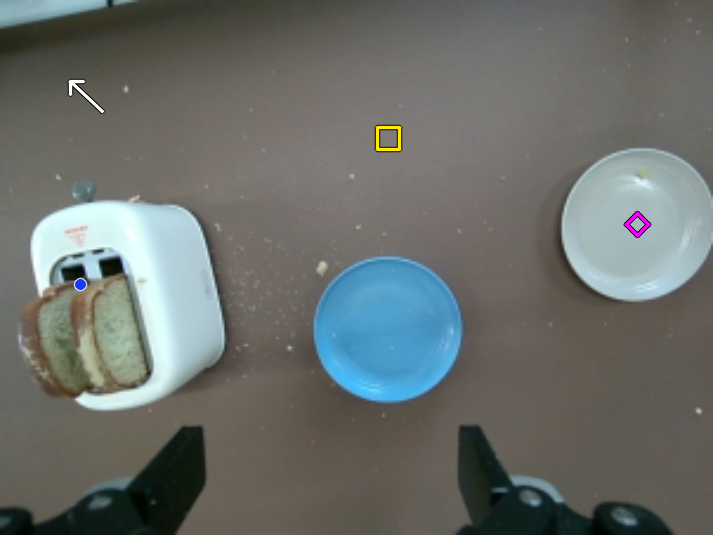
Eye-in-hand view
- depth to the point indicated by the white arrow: 58.5 cm
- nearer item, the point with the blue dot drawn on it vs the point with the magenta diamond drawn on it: the point with the blue dot drawn on it
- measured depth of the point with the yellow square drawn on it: 57.9 cm
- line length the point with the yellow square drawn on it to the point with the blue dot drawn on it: 40.3 cm
